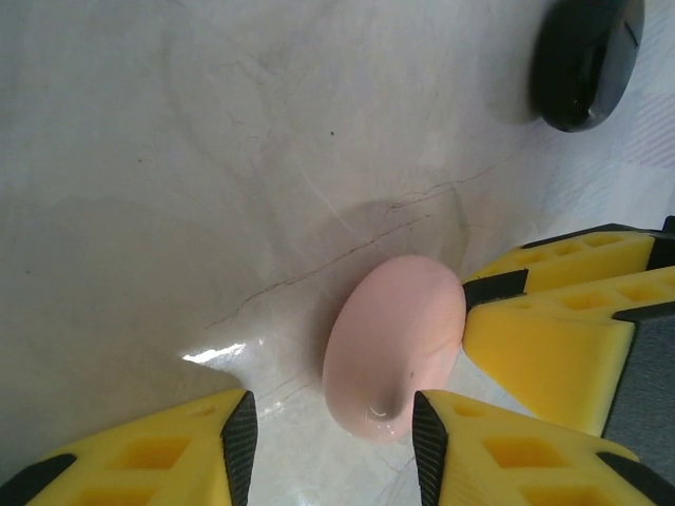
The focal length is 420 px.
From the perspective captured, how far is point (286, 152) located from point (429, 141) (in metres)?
0.048

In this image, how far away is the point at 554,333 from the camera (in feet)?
0.322

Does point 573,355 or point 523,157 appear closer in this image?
point 573,355

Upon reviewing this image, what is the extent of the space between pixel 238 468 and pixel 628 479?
0.063 m

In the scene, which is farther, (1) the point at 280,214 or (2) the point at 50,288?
(1) the point at 280,214

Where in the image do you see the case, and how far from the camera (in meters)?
(396, 337), 0.094 meters

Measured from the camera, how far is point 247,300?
8.5 cm

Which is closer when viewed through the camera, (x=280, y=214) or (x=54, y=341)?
(x=54, y=341)

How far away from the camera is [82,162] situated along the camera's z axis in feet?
0.186

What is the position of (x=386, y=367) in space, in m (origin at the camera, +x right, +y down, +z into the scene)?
(0.012, 0.025, 0.093)

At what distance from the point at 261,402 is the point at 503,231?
0.118 metres

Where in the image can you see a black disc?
(585,58)

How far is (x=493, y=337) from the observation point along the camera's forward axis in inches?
4.41

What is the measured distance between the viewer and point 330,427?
0.122 metres

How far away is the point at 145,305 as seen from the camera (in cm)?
7.0

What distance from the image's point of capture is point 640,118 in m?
0.264

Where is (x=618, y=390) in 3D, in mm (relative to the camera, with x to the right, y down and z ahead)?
(64, 31, 92)

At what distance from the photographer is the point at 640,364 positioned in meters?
0.090

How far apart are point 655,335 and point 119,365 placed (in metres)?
0.107
